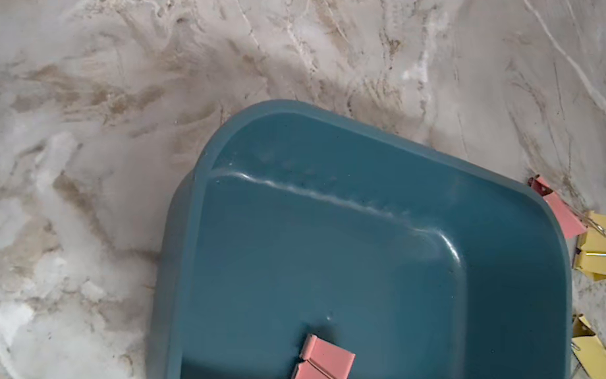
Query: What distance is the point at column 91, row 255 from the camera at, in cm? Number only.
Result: 19.7
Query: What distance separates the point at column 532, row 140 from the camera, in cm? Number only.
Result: 42.9
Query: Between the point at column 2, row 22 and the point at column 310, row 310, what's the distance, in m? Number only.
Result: 0.216
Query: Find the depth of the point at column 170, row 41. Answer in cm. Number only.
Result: 24.1
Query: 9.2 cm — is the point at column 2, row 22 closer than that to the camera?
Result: no
